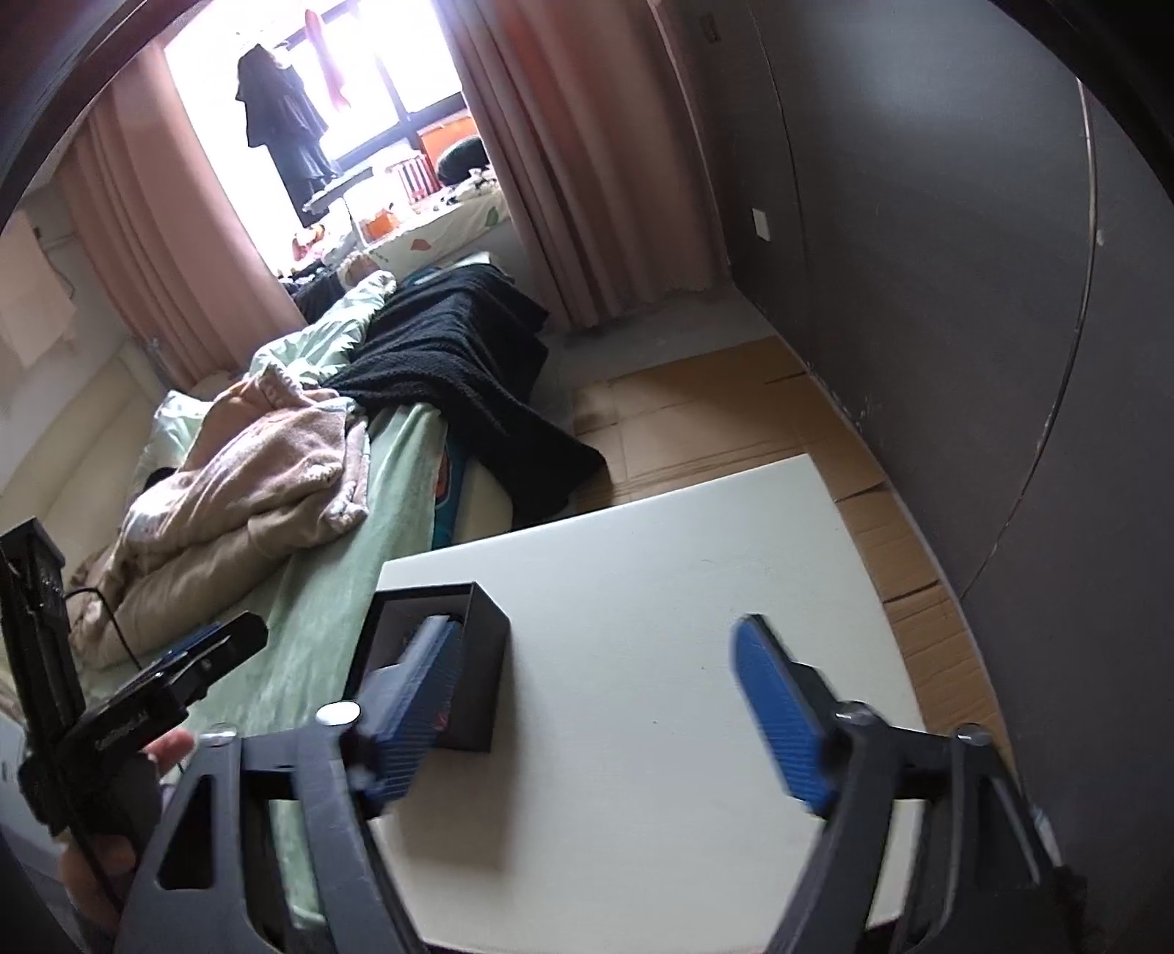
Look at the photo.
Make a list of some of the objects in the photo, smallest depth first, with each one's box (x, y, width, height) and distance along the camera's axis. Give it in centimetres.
black open box: [344, 583, 166, 169], 34.7 cm
black blanket: [324, 264, 281, 260], 84.1 cm
brown cardboard sheet: [574, 338, 436, 420], 111.4 cm

